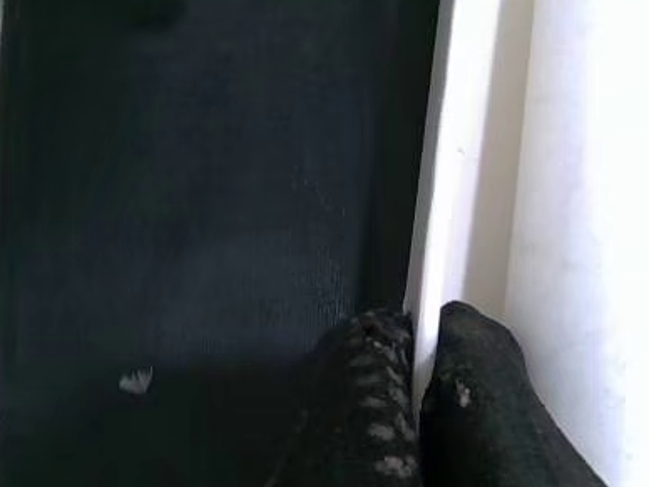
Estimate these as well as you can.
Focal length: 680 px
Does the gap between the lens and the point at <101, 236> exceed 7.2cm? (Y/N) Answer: Y
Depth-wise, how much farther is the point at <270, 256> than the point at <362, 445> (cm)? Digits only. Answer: 6.0
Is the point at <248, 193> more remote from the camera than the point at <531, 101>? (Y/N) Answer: Y
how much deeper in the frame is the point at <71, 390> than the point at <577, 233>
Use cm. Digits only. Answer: 2.7
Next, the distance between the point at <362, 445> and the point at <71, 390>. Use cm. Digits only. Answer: 7.6
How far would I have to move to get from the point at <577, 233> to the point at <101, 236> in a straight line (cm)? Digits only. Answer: 8.3
